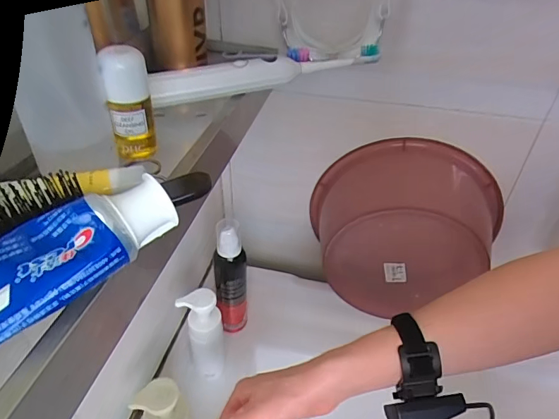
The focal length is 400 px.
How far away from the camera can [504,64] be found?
535 millimetres

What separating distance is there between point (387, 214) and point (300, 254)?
11.49 inches

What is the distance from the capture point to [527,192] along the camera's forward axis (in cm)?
60.7

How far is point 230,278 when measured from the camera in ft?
1.944

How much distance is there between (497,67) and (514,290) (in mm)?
330

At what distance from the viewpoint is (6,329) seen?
0.154m

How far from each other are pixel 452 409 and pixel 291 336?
1.154 ft

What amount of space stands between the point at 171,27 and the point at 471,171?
474 mm

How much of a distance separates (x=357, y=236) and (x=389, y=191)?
0.411 ft

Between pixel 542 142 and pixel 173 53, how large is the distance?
0.504m

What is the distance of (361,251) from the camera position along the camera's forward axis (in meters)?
0.600

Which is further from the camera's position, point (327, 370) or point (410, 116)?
point (410, 116)

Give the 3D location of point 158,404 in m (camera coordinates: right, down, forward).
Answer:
(-0.129, 0.208, 0.424)

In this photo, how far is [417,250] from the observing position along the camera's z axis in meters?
0.580

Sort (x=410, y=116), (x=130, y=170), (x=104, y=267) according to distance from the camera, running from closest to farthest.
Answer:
1. (x=104, y=267)
2. (x=130, y=170)
3. (x=410, y=116)

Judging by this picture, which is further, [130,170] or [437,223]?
[437,223]

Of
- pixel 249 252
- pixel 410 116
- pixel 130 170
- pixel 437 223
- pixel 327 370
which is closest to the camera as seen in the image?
pixel 130 170

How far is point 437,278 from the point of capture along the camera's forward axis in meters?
0.602

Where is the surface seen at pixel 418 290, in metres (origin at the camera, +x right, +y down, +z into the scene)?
(0.218, 0.127, 0.624)

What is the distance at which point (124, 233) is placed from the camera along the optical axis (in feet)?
0.589

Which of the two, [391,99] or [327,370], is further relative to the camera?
[391,99]

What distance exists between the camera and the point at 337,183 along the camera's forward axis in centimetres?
67.0

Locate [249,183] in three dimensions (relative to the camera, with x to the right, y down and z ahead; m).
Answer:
(-0.052, -0.045, 0.692)
